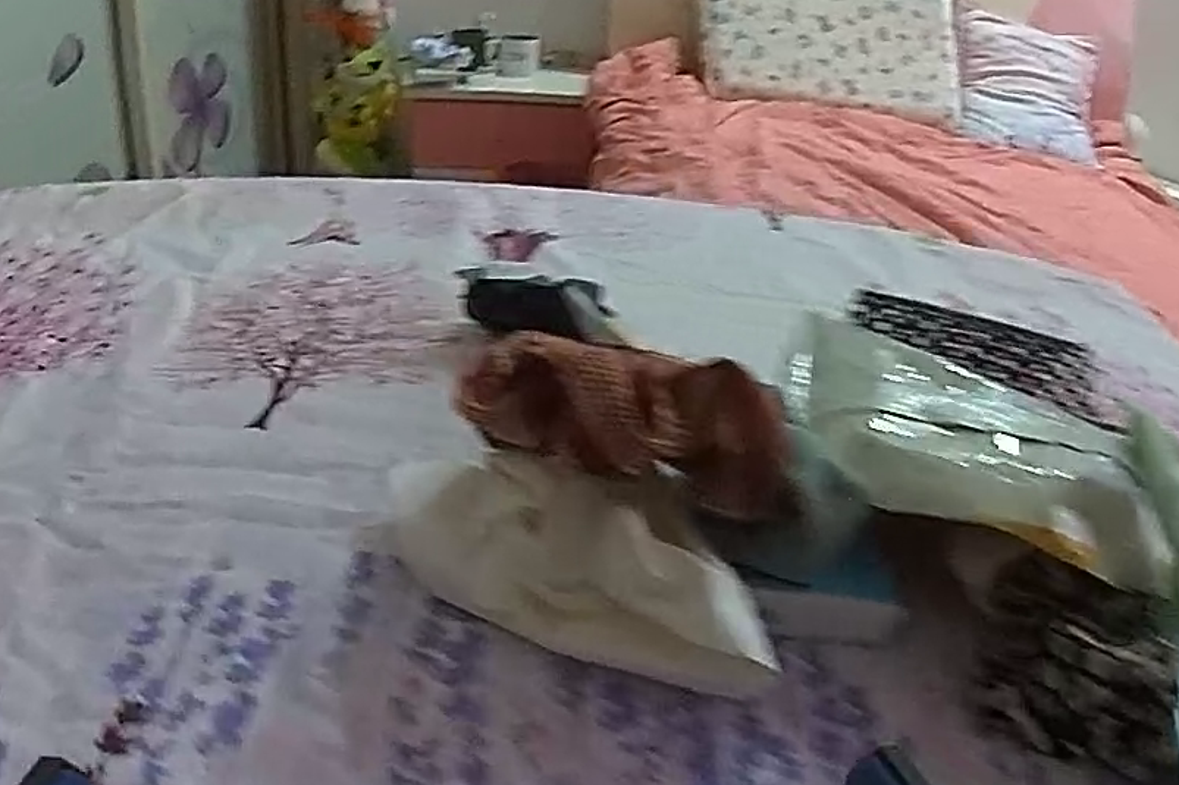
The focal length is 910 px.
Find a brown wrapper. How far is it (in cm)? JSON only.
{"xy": [612, 415], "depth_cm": 21.1}
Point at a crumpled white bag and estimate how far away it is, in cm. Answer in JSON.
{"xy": [598, 577], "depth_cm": 22.5}
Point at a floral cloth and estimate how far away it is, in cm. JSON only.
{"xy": [187, 592], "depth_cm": 25.7}
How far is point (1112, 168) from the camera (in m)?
1.762
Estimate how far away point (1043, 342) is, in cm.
25.6
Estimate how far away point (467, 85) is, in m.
1.923
